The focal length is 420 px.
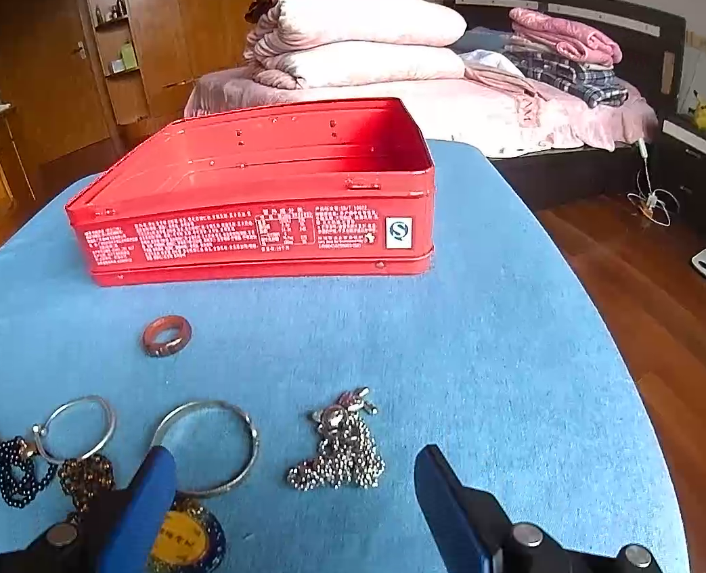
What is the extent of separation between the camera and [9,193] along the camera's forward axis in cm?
145.4

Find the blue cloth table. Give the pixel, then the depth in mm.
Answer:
[498, 346], 208 mm

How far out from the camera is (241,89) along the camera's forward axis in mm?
1403

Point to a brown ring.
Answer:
[166,336]

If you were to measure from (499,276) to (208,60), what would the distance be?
347.8 centimetres

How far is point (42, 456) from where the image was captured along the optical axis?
15.0 centimetres

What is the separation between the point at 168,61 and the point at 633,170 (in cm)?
323.8

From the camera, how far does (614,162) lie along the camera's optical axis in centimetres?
155.0

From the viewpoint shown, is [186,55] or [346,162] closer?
[346,162]

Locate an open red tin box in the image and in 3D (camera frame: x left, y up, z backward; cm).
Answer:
(261, 204), at (5.1, 4.8, -23.4)

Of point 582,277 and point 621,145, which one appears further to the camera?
point 621,145

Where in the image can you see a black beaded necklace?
[14,468]

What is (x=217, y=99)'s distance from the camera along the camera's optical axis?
1.684 meters

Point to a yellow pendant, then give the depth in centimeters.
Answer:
[183, 542], 11.9 centimeters

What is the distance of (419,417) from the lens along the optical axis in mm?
174

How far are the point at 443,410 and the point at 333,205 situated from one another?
12.7cm

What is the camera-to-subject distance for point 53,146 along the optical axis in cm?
297.2

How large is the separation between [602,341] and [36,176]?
9.045ft

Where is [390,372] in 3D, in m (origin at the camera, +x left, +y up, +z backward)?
(-0.018, -0.041, -0.196)

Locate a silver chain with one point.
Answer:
(340, 448)

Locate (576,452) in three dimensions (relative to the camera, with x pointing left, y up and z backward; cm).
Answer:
(-10.1, -6.8, -15.4)

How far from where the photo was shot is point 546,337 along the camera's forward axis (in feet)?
0.699

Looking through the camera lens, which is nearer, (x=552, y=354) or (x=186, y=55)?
(x=552, y=354)
